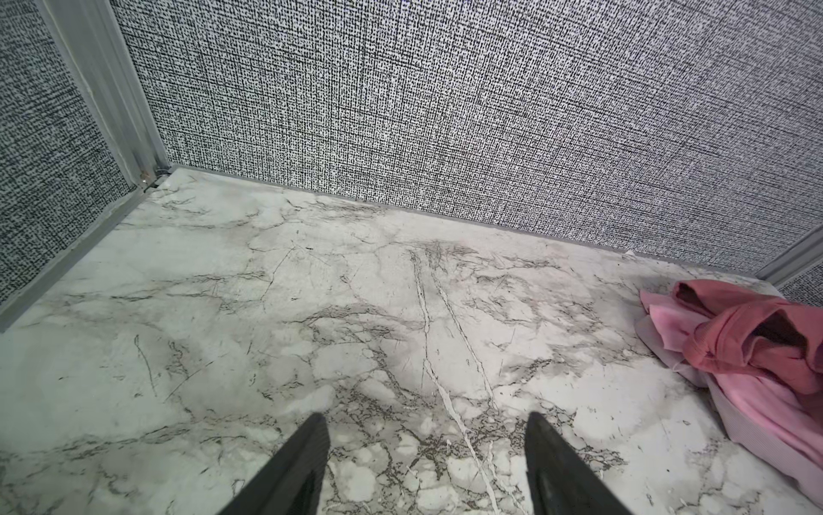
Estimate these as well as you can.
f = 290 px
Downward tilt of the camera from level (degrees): 43
